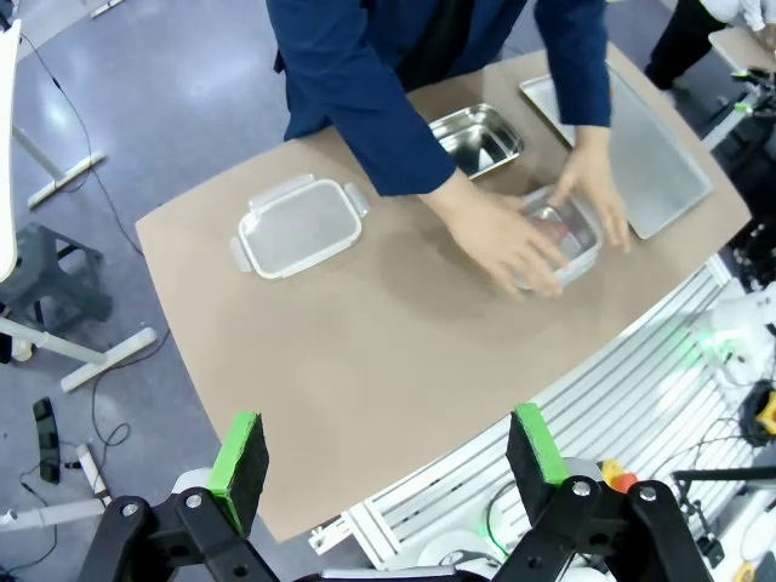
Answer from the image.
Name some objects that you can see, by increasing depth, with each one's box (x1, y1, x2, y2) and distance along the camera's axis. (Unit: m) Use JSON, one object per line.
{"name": "black plastic part", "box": [672, 466, 776, 489], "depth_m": 0.616}
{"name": "black plastic part", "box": [698, 536, 725, 569], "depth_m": 0.633}
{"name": "clear plastic lid", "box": [238, 175, 366, 279], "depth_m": 0.701}
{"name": "stainless steel container", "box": [515, 186, 603, 290], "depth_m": 0.708}
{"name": "silver metal tray", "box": [429, 103, 524, 178], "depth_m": 0.779}
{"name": "silver metal tray", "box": [520, 67, 713, 239], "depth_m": 0.782}
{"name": "gray plastic stool", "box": [0, 223, 112, 335], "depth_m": 1.111}
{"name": "black plastic part", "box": [33, 398, 61, 484], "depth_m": 1.358}

